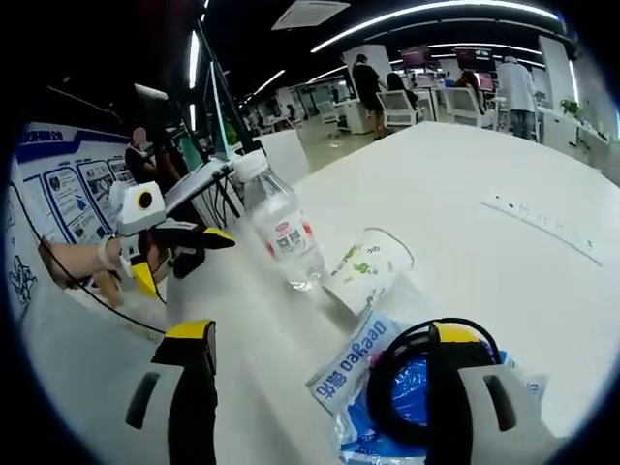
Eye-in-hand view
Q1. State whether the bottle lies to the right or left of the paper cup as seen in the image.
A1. left

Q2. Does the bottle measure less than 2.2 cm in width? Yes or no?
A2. no

